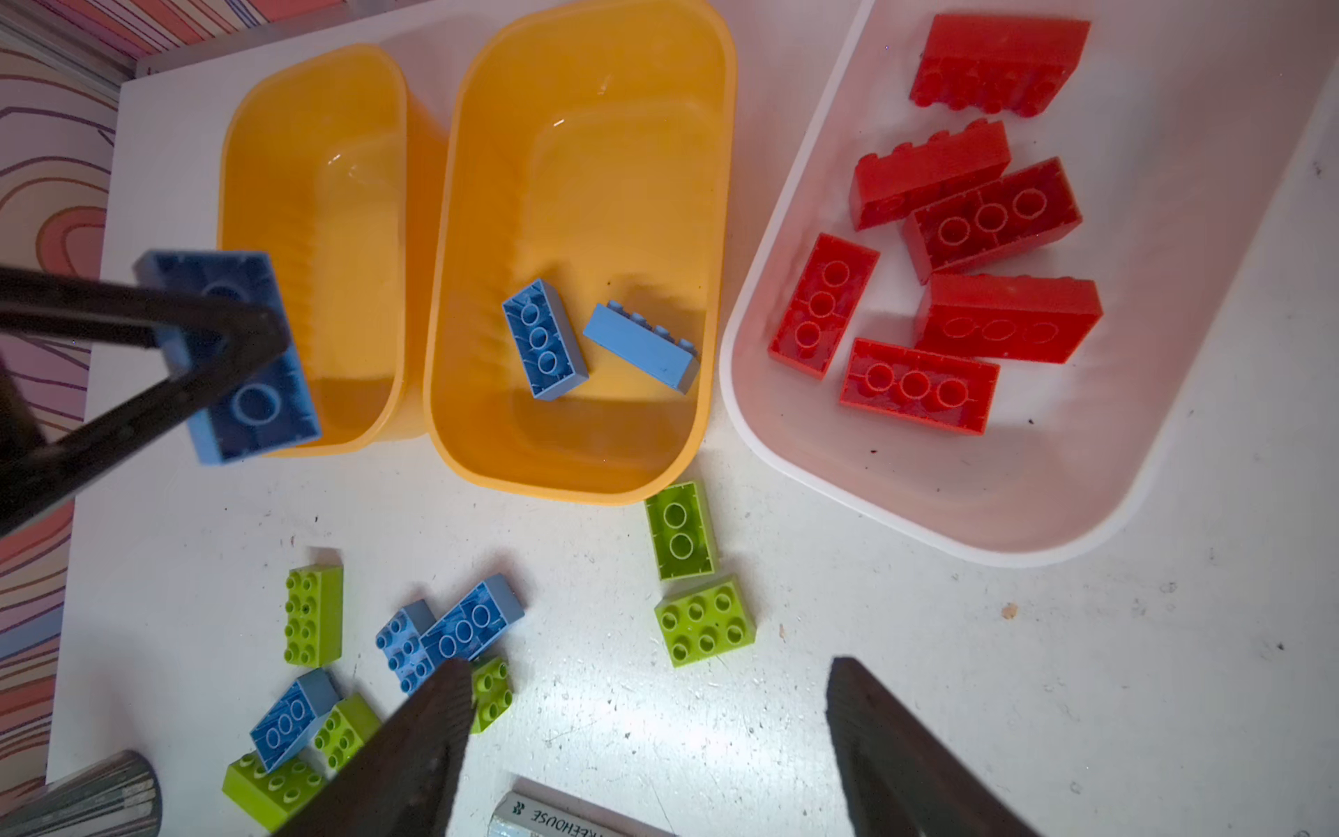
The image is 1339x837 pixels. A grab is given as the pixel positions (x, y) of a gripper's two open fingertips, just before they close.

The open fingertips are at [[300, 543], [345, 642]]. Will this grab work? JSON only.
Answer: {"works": false, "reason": "slips"}

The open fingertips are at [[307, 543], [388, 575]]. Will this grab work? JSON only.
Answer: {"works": false, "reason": "slips"}

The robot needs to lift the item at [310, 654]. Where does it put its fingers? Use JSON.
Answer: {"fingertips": [[285, 571], [361, 612]]}

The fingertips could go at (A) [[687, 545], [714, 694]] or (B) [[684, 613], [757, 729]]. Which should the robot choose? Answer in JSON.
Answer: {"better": "A", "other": "finger_hits_object"}

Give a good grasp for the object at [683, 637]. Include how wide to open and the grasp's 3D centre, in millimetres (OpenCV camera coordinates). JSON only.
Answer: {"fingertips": [[690, 568], [725, 666]], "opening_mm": 54, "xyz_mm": [37, 108, 269]}

